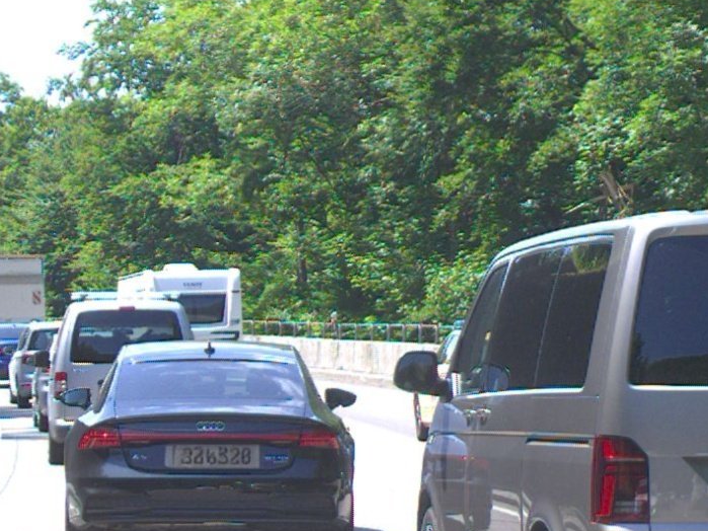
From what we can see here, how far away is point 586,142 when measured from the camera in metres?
75.5

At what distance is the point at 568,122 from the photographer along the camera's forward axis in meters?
80.0

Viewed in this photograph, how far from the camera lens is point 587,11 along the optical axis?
3033 inches

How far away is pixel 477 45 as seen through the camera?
7930cm

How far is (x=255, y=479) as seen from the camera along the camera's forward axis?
69.3 ft

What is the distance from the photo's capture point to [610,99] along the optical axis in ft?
255

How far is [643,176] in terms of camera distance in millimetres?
72380

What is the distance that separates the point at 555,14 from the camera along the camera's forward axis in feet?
263

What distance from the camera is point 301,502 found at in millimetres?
21158
